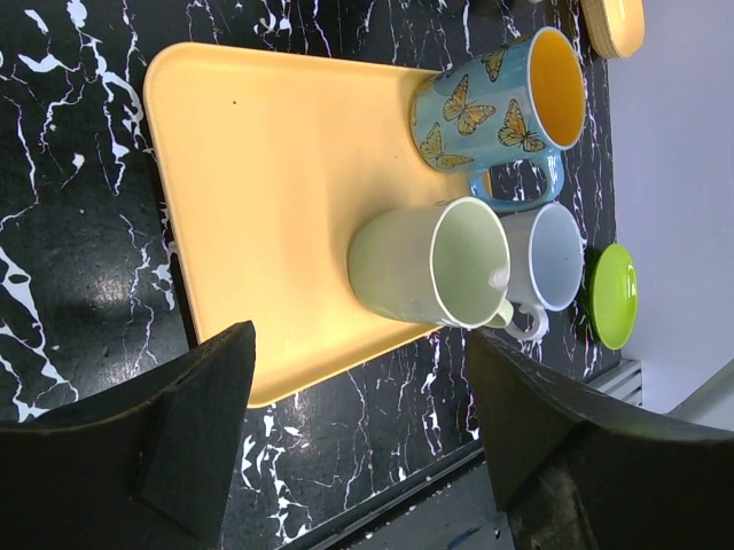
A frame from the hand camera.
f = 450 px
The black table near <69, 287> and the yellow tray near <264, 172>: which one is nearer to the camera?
The nearer one is the black table.

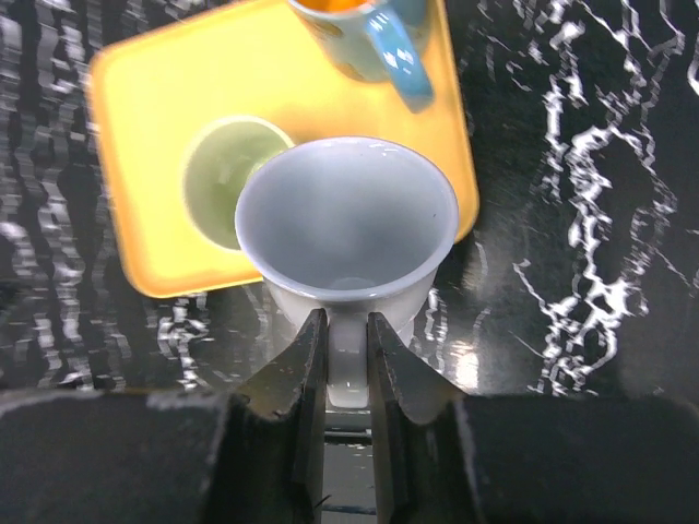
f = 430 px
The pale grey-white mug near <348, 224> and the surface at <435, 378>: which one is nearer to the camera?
The nearer one is the surface at <435, 378>.

